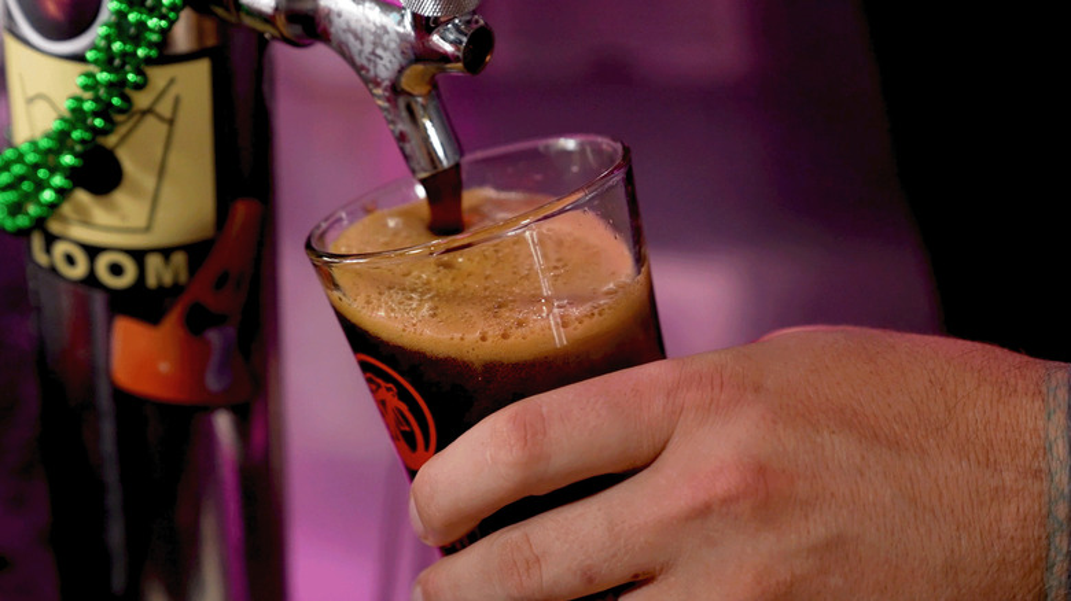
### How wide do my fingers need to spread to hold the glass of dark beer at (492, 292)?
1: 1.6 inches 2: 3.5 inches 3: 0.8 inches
2

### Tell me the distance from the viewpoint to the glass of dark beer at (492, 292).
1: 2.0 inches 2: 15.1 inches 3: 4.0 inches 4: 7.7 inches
2

